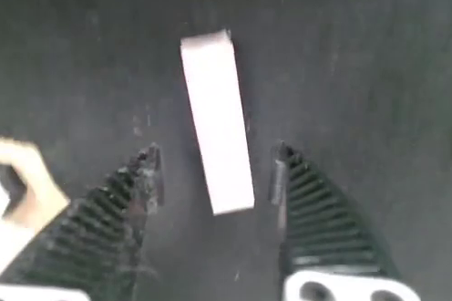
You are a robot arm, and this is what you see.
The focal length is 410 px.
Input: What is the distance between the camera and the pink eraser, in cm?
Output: Roughly 15.0 cm.
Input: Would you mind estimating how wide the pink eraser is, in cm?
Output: Roughly 1.8 cm.
